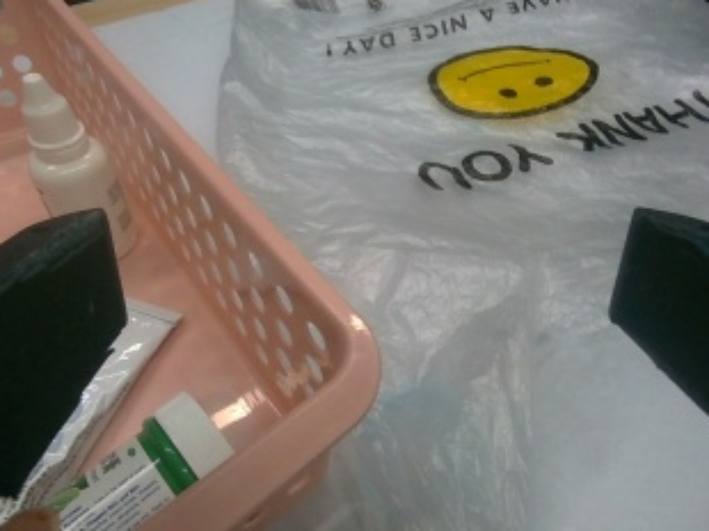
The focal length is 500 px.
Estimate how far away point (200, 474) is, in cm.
13.2
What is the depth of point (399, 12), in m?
0.40
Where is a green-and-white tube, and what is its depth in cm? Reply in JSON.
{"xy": [145, 463], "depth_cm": 13.4}
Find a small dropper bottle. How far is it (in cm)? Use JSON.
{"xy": [72, 163], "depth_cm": 19.1}
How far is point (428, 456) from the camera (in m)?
0.18
